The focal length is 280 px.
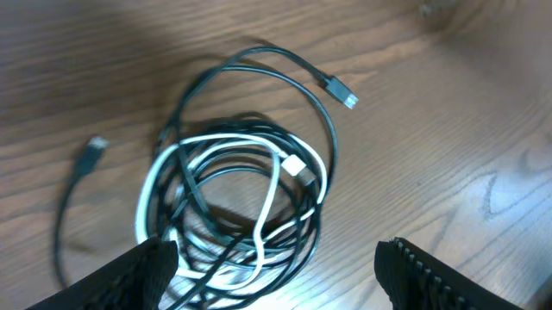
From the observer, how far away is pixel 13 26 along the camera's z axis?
19.1cm

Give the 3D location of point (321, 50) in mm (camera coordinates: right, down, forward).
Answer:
(43, -104, 277)

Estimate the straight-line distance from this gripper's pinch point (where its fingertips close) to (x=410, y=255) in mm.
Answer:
42

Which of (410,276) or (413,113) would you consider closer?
(410,276)

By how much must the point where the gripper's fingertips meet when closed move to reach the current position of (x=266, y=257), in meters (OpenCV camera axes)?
(-0.009, 0.051, 0.136)

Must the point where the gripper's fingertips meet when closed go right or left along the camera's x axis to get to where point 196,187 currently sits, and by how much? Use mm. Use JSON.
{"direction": "left", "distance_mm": 59}

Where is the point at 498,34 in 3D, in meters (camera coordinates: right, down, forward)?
(0.302, -0.166, 0.381)

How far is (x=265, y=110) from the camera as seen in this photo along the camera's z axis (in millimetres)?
251

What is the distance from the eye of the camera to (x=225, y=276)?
0.227 metres

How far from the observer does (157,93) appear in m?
0.220

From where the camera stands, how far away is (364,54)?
29.6 cm

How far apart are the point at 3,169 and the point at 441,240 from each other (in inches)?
15.59

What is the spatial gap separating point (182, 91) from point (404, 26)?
0.852ft

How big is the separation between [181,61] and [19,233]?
0.164 meters

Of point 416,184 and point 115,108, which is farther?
point 416,184

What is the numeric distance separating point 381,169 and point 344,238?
82 millimetres

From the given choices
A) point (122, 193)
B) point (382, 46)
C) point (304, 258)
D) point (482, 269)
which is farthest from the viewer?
point (482, 269)

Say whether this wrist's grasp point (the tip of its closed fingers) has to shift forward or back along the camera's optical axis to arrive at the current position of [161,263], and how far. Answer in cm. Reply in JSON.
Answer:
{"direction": "back", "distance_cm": 1.9}

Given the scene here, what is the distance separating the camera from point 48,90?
0.194 meters

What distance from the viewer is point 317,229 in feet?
0.748

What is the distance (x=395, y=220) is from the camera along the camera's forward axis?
0.959ft

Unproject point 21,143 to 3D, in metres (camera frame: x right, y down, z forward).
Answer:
(-0.173, -0.008, 0.187)

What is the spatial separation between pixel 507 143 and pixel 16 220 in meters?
0.515

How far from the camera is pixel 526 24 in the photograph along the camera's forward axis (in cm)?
40.6

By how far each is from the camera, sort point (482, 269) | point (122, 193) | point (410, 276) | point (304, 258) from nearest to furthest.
point (410, 276)
point (122, 193)
point (304, 258)
point (482, 269)

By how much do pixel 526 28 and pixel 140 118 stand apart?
1.737 ft

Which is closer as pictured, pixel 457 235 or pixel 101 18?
pixel 101 18
